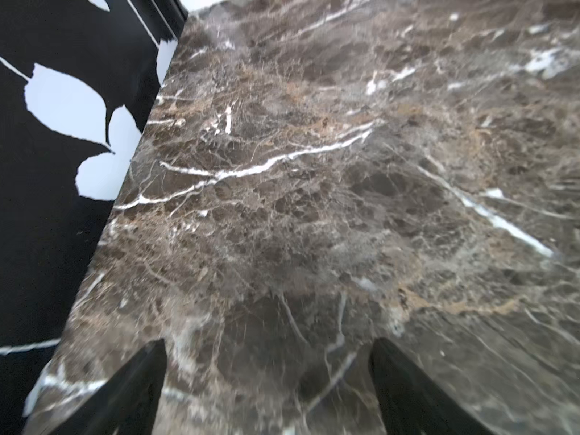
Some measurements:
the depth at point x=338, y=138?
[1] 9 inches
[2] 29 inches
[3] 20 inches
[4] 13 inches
[1]
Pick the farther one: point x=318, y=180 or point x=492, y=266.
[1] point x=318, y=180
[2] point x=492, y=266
[1]
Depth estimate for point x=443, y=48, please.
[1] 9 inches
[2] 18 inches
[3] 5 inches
[1]
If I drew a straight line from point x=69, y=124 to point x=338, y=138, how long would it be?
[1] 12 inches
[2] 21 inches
[1]
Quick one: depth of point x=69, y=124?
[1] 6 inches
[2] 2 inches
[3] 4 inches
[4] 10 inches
[4]
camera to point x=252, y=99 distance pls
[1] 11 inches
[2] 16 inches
[1]
